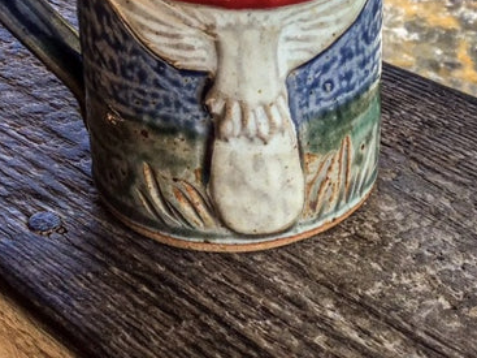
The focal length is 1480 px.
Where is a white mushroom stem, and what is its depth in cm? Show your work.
Location: (246, 87)
Edge pixels: (222, 9), (285, 228)
Apparent size = sqrt((285 - 222)**2 + (228 - 9)**2) = 228 px
Real size ~ 5.2 cm
Depth = focal length * real size / apparent size = 1480 * 5.2 / 228 = 33.8 cm
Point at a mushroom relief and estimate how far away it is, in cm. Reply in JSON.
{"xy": [241, 34], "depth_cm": 33.3}
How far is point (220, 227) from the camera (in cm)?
35.4
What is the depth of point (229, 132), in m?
0.341
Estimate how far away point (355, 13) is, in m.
0.346
